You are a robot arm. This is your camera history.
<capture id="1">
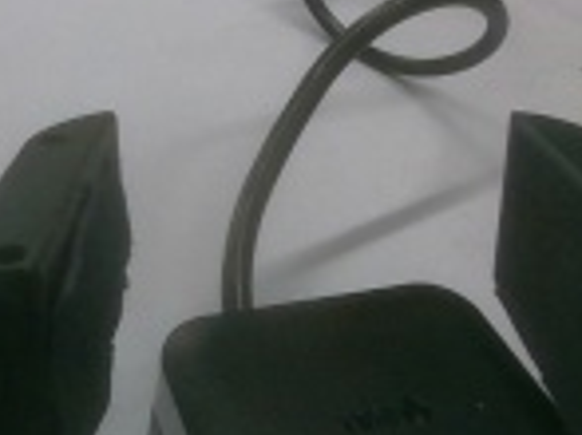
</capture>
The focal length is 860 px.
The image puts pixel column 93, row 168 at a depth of nine centimetres.
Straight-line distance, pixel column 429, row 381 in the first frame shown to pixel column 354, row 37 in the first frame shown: eleven centimetres.
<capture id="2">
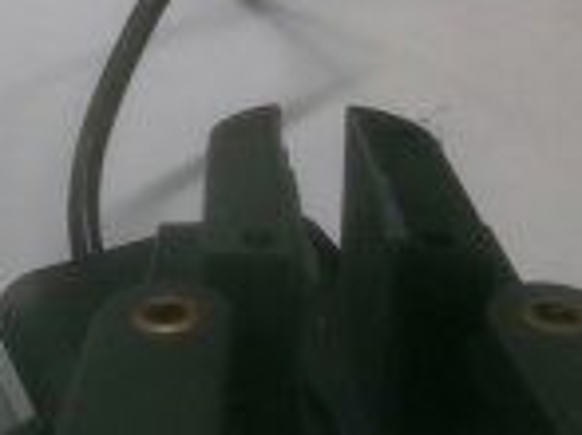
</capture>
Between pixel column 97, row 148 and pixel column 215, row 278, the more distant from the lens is pixel column 97, row 148.
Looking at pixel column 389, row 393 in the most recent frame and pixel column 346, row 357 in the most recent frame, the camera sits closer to pixel column 389, row 393 in the most recent frame.
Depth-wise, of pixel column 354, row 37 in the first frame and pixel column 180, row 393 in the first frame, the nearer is pixel column 180, row 393 in the first frame.
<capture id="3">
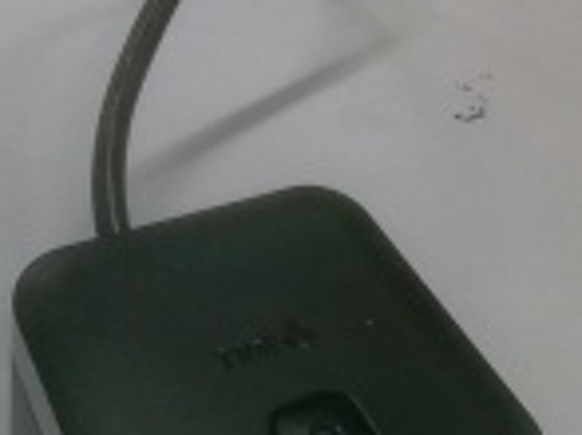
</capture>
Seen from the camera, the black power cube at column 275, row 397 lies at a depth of twelve centimetres.
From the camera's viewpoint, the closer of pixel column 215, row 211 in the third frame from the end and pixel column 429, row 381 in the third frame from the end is pixel column 429, row 381 in the third frame from the end.
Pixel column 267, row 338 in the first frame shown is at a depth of fourteen centimetres.
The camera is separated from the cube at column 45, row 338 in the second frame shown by thirteen centimetres.
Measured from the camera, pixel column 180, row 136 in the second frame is twenty-six centimetres away.
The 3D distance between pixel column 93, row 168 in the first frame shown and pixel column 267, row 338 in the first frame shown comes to six centimetres.
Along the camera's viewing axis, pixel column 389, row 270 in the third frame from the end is twenty-five centimetres out.
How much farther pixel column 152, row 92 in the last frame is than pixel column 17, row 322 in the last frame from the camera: twelve centimetres.
